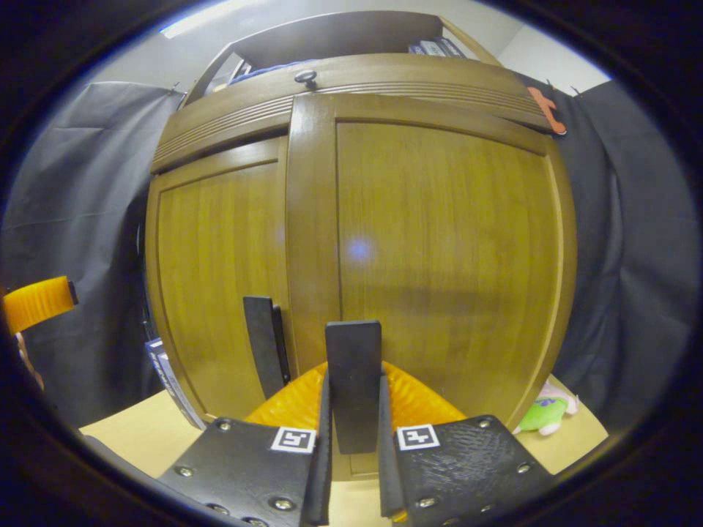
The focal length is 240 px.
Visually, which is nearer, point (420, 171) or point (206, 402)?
point (420, 171)

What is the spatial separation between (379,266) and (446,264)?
53mm

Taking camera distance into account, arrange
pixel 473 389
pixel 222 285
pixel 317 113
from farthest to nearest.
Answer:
pixel 222 285 → pixel 473 389 → pixel 317 113

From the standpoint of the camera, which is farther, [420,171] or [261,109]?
[261,109]

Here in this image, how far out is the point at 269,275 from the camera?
22.9cm

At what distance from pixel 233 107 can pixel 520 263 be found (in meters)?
0.384

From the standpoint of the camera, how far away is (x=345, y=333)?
0.414 ft

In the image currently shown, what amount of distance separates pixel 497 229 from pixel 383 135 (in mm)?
128

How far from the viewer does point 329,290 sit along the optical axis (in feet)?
0.548

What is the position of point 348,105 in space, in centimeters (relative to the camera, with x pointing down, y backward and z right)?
(-14.4, -14.8, -0.3)

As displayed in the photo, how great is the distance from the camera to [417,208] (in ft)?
0.541

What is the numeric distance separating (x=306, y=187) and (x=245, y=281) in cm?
14.1

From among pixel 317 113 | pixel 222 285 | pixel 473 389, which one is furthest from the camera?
pixel 222 285

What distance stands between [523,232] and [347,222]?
0.160 metres

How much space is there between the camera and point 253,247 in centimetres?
23.0

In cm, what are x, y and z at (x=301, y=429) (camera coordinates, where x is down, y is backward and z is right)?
(6.9, -6.4, -1.9)

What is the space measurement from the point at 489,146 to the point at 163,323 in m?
0.487

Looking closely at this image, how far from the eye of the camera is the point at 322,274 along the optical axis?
0.166m

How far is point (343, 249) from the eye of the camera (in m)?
0.165

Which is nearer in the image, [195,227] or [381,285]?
[381,285]

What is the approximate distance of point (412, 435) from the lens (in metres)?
0.060

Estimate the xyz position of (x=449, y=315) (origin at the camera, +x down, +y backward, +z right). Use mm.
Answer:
(49, -178, 81)

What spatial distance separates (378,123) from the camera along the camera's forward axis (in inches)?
6.01
